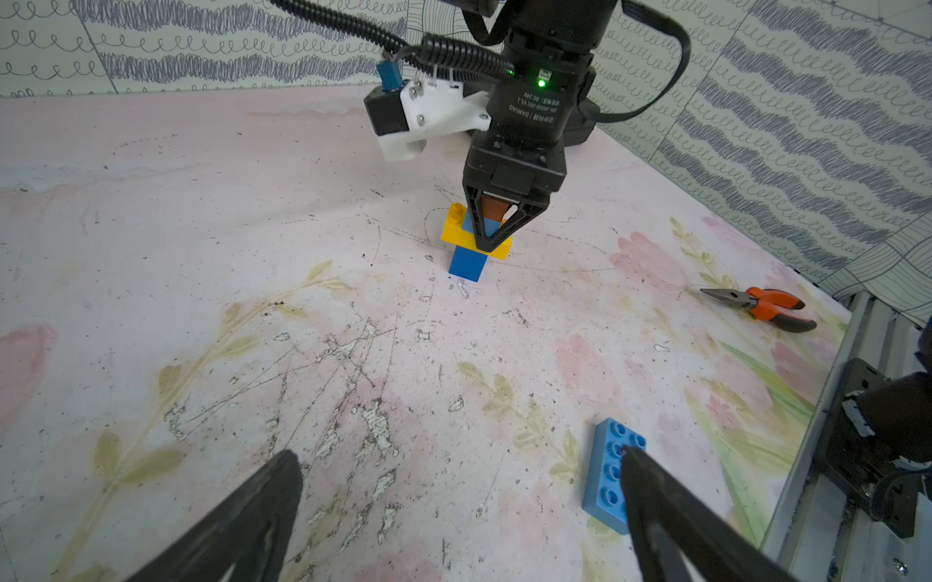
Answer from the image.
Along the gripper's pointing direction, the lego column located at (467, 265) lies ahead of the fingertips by 9.3 in.
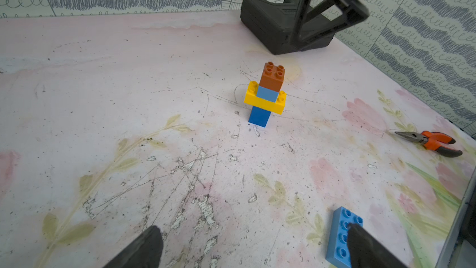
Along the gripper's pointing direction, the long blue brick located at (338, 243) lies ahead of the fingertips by 3.2 in.
